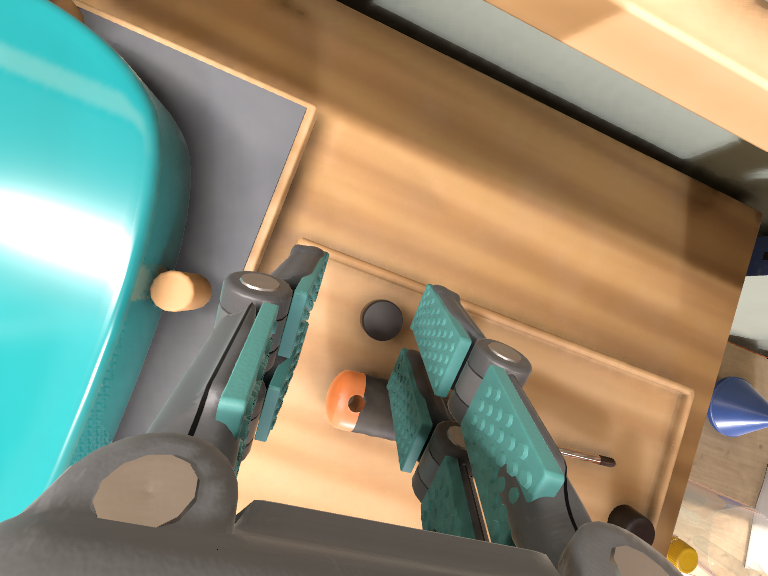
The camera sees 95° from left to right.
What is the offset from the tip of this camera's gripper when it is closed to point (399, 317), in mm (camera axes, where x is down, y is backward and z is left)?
(-3, -82, -18)

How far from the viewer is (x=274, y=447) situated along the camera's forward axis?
0.688 ft

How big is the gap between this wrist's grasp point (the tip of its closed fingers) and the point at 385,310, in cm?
8.2

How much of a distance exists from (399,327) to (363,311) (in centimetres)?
2.3

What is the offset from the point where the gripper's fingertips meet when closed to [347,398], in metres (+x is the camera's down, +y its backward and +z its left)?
(0.038, -0.059, 0.011)

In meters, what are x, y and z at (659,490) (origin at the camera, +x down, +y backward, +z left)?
(0.143, -0.249, -0.195)

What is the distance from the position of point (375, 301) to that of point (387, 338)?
0.023 m

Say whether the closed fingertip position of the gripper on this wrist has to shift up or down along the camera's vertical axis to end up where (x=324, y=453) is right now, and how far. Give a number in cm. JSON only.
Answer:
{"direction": "down", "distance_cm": 8.0}

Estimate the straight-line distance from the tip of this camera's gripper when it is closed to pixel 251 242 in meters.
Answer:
0.109

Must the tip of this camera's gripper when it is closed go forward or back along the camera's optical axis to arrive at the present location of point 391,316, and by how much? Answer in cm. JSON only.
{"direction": "forward", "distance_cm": 8.1}

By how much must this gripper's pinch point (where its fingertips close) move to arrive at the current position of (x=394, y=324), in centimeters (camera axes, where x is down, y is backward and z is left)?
(0.1, -8.2, -1.5)

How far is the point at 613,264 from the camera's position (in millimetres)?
260

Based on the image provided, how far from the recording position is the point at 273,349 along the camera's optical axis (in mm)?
87

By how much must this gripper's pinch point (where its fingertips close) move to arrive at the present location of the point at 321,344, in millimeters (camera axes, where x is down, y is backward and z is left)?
(14, -88, 29)

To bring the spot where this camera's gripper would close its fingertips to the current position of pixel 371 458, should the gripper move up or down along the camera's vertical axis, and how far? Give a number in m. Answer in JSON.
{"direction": "down", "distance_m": 0.085}

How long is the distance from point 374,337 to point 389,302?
22 mm

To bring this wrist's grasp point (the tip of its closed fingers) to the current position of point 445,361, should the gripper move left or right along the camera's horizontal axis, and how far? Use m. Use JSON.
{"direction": "right", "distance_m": 0.026}

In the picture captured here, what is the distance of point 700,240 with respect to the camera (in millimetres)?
273

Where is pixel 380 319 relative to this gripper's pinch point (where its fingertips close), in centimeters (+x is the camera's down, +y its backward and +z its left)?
(-0.2, -8.0, -0.7)

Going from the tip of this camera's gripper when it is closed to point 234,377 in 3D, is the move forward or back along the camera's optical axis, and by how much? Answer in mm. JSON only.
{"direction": "back", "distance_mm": 75}
